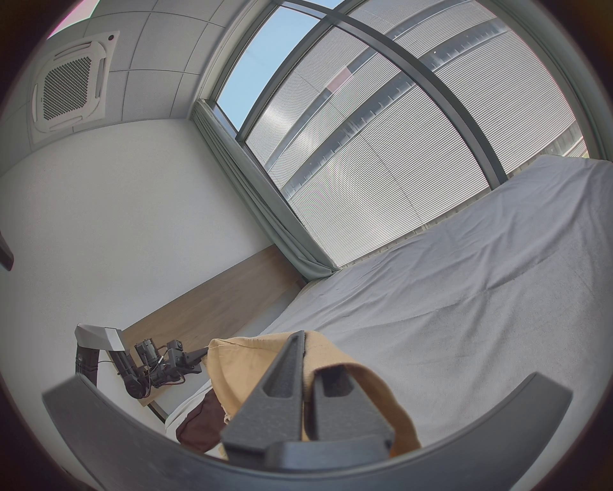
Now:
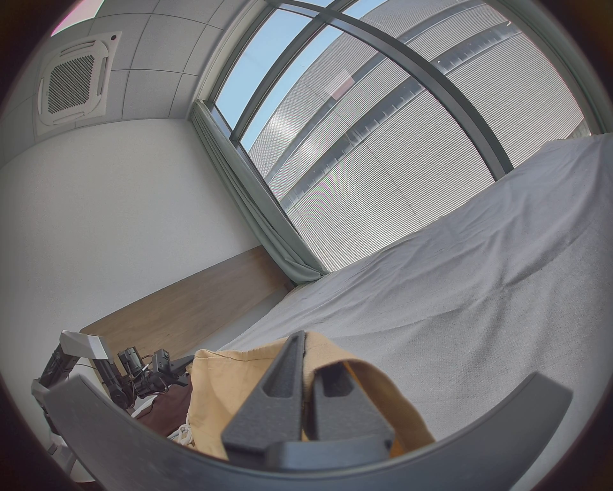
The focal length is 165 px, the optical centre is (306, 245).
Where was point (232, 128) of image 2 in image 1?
[237, 127]
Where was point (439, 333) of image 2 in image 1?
[444, 320]
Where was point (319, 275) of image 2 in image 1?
[330, 271]
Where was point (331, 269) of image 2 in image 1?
[340, 264]
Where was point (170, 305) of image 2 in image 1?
[194, 308]
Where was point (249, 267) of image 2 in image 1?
[264, 266]
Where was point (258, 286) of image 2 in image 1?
[274, 284]
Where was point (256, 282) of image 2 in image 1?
[271, 280]
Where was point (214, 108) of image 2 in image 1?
[216, 107]
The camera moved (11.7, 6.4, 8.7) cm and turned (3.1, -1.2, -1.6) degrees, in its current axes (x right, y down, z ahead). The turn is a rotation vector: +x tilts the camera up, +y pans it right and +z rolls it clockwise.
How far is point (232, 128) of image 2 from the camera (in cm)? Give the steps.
Match in image 1: (237, 127)
Lens distortion: too large to triangulate
Estimated depth ≈ 153.2 cm
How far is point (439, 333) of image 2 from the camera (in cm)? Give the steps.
Match in image 1: (444, 320)
Lens distortion: too large to triangulate
Estimated depth ≈ 18.2 cm
